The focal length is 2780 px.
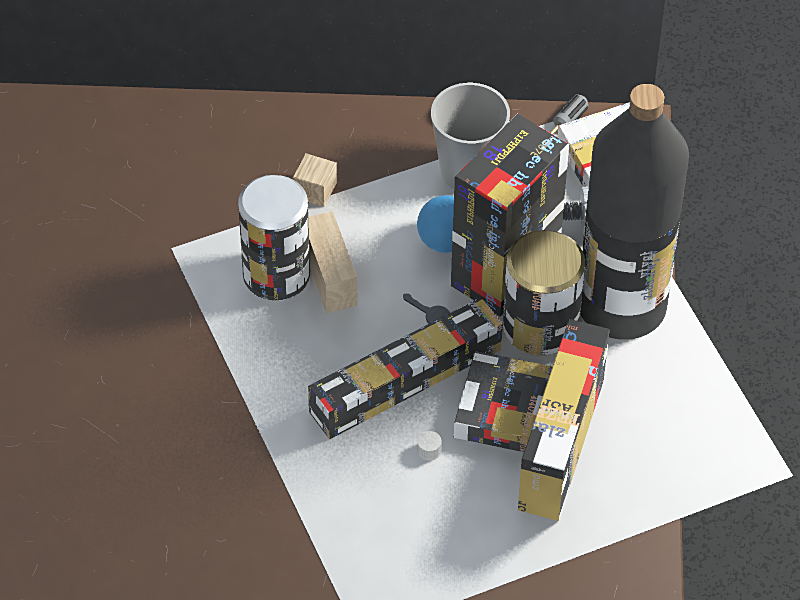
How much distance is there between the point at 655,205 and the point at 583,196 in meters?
0.22

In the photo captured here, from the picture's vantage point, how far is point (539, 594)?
2.53 meters

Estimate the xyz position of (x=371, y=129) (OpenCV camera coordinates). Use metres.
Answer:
(-0.029, -0.175, 2.854)

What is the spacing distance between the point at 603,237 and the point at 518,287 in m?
0.09

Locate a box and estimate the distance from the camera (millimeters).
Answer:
[563, 420], 2537 millimeters

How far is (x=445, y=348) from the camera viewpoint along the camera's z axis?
2635mm

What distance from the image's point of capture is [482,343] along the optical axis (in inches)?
104.72

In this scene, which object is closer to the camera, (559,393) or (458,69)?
(559,393)

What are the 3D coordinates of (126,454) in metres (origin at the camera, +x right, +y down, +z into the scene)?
(-0.257, 0.145, 2.617)

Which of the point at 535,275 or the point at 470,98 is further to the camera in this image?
the point at 470,98

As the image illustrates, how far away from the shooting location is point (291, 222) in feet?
8.63

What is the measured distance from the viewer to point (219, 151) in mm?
2835

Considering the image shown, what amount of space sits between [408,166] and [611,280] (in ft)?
0.98

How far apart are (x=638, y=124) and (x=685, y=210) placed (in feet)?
3.58

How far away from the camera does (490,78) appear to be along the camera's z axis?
3.26 metres

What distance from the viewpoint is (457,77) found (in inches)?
128.26

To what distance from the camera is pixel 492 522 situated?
8.449ft

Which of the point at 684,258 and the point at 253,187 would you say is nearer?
the point at 253,187
